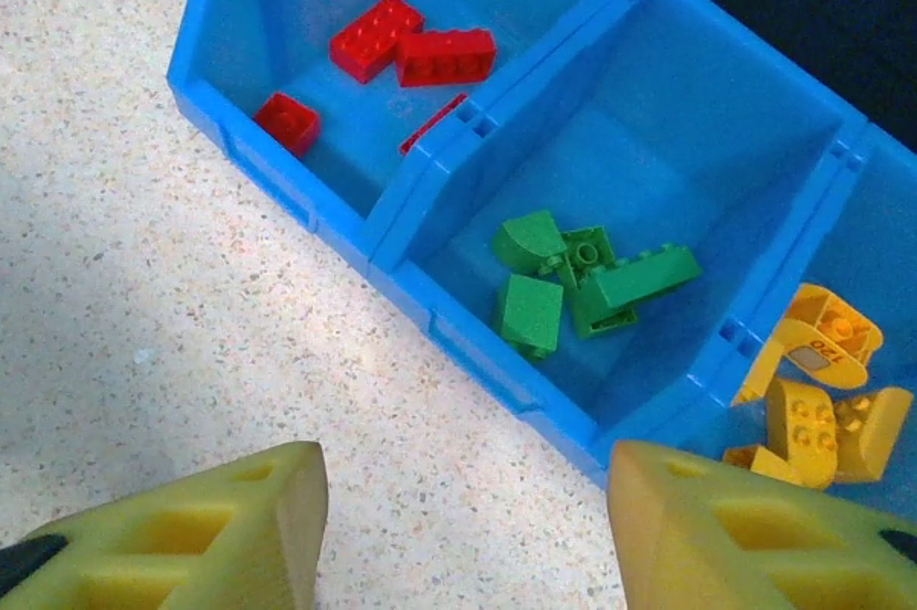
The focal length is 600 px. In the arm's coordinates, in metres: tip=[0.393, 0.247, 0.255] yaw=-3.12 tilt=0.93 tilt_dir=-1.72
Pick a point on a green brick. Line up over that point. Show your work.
Green brick: at (528, 304)
Where the gripper would land: (366, 519)
Offset right in the image ≈ 0.080 m
Offset up in the image ≈ 0.107 m
Image right, in the arm's axes = (cos(yaw), sin(yaw)) = (cos(-3.12), sin(-3.12)) = (-1.000, -0.022)
Image up, in the arm's axes = (-sin(yaw), cos(yaw)) = (0.022, -1.000)
Move = offset right · image right + offset up · image up = 0.080 · (-1.000, -0.022) + 0.107 · (0.022, -1.000) = (-0.078, -0.109) m
New position = tip + move = (0.393, 0.247) + (-0.078, -0.109) = (0.315, 0.138) m
Length of the move = √((-0.078)² + (-0.109)²) = 0.134 m
Lined up before moving (within 0.02 m)? 0.134 ≥ 0.02, so no
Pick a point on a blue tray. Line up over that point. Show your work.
Blue tray: at (630, 113)
Where the gripper would land: (366, 519)
Offset right in the image ≈ 0.166 m
Offset up in the image ≈ 0.257 m
Image right, in the arm's axes = (cos(yaw), sin(yaw)) = (cos(-3.12), sin(-3.12)) = (-1.000, -0.022)
Image up, in the arm's axes = (-sin(yaw), cos(yaw)) = (0.022, -1.000)
Move = offset right · image right + offset up · image up = 0.166 · (-1.000, -0.022) + 0.257 · (0.022, -1.000) = (-0.160, -0.261) m
New position = tip + move = (0.393, 0.247) + (-0.160, -0.261) = (0.233, -0.014) m
Length of the move = √((-0.160)² + (-0.261)²) = 0.306 m
Lined up before moving (within 0.02 m)? 0.306 ≥ 0.02, so no
